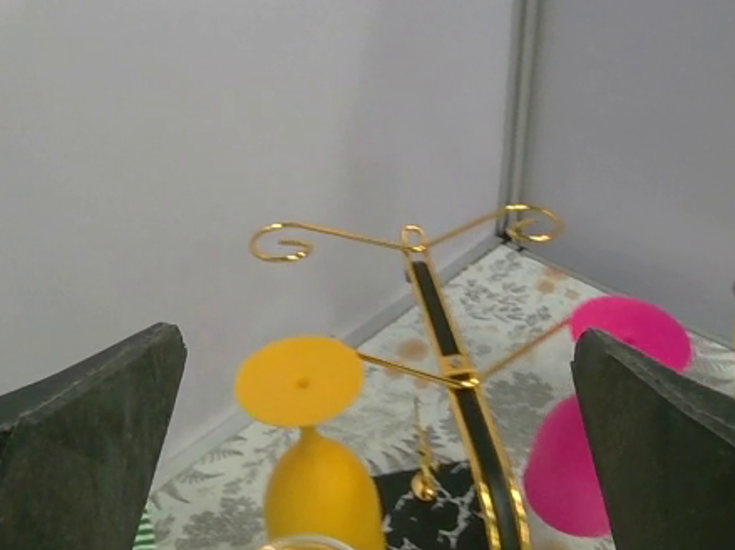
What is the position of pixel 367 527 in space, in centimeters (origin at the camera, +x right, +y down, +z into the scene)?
(0.0, 16.3, 42.2)

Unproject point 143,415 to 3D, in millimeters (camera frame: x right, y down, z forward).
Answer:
(-44, 28, 130)

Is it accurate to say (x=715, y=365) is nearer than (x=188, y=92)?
No

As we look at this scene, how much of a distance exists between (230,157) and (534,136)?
1.631 ft

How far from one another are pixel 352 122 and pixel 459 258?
33.4 centimetres

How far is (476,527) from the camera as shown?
594 millimetres

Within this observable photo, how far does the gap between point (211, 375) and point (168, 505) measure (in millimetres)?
137

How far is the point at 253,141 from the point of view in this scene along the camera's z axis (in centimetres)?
62.0

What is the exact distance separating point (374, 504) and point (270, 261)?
31.4 cm

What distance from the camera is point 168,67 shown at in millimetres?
527

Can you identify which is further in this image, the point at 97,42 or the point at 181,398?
the point at 181,398

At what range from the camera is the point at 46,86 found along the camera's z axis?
0.466 m

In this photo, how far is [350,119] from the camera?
70.3 centimetres

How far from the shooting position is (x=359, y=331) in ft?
2.794

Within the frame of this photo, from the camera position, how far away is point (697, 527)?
91mm

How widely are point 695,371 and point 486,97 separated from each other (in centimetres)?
43.6

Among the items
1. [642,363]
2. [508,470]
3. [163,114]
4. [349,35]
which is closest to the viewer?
[642,363]

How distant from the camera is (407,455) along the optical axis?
68.6 cm

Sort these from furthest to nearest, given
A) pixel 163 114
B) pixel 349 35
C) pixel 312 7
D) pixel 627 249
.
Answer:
pixel 627 249
pixel 349 35
pixel 312 7
pixel 163 114

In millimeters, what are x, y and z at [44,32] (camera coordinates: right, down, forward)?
(-224, -169, 450)

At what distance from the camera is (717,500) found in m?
0.085

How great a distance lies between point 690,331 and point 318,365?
62.5 cm

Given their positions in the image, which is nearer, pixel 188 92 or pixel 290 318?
pixel 188 92
